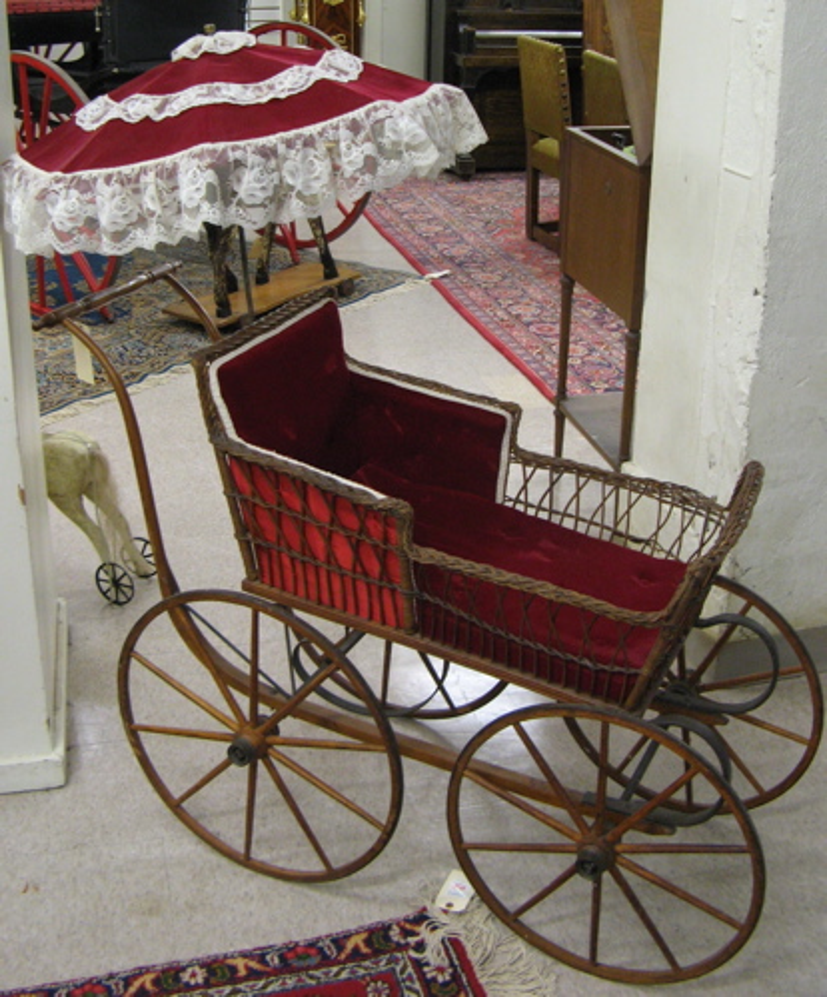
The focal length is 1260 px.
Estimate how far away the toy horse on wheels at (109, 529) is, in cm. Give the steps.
Edge pixels: (42, 433), (124, 605)
Physical size ≈ 40.1 cm
Apparent size = sqrt((124 - 42)^2 + (605 - 433)^2) = 191 px
Depth = focal length * physical size / apparent size = 1260 * 40.1 / 191 = 264.5 cm
